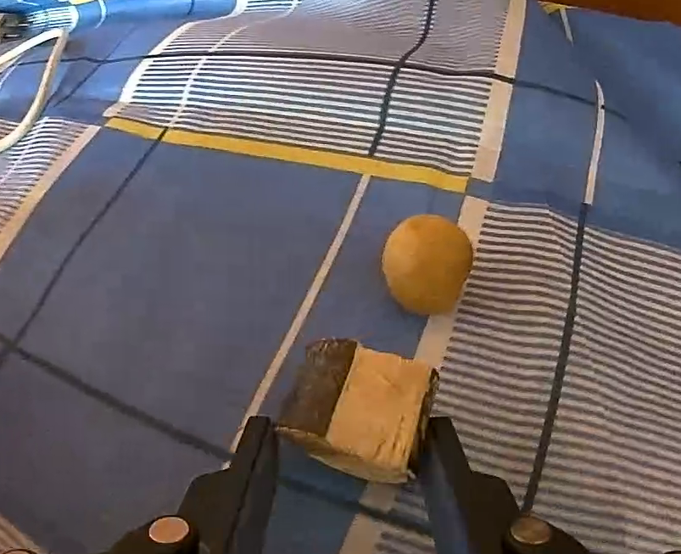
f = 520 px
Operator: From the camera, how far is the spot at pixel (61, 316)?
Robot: about 164 mm
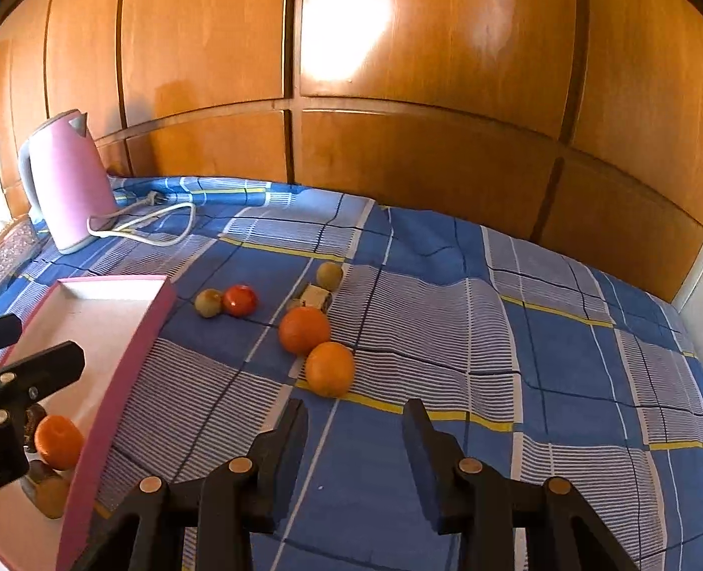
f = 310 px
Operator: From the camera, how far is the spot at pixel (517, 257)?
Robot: about 346 mm
